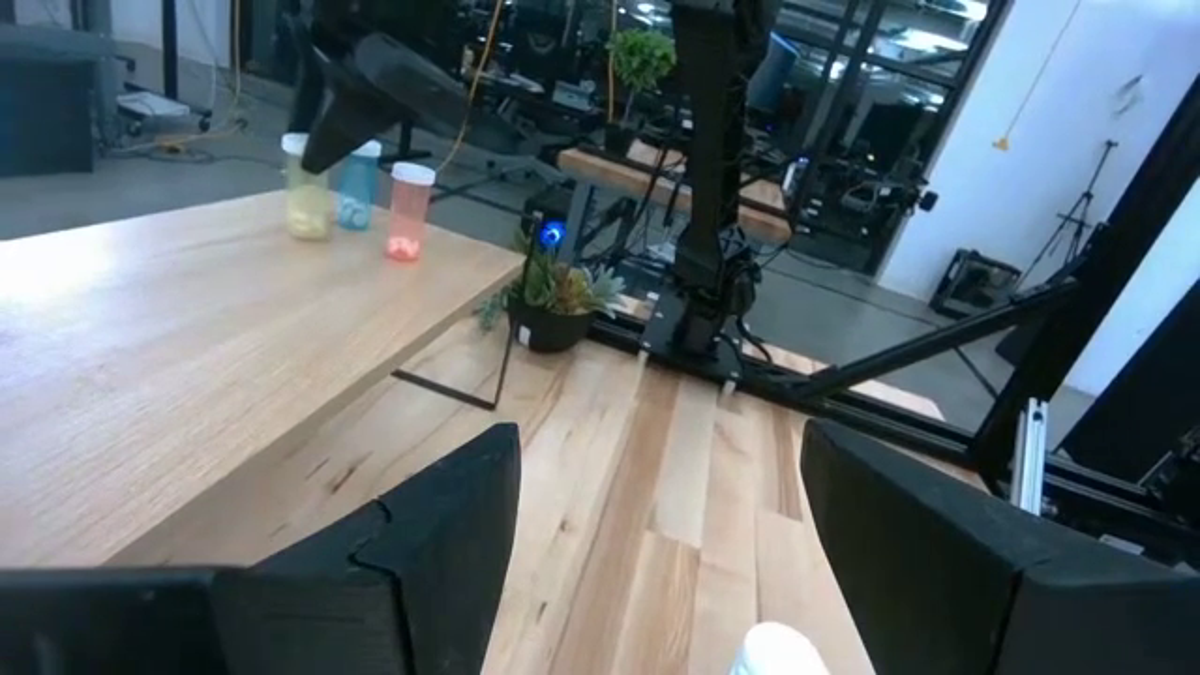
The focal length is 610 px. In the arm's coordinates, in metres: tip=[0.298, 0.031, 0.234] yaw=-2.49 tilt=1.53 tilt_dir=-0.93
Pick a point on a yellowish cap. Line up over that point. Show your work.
Yellowish cap: pixel (306, 182)
Where the gripper would land: below the image
Error right in the image ≈ -0.198 m
Error up in the image ≈ 0.301 m
Image right, in the arm's axes = (cos(yaw), sin(yaw)) = (cos(-2.49), sin(-2.49)) = (-0.795, -0.606)
Image up, in the arm's axes = (-sin(yaw), cos(yaw)) = (0.606, -0.795)
Move = error right * image right + error up * image up = -0.198 * (-0.795, -0.606) + 0.301 * (0.606, -0.795) = (0.340, -0.119) m
Goal = tip + move = (0.298, 0.031) + (0.340, -0.119) = (0.638, -0.088) m
Length of the move = sqrt(0.340^2 + (-0.119)^2) = 0.360 m
Already lined up (within 0.02 m)? 0.360 >= 0.02, so no
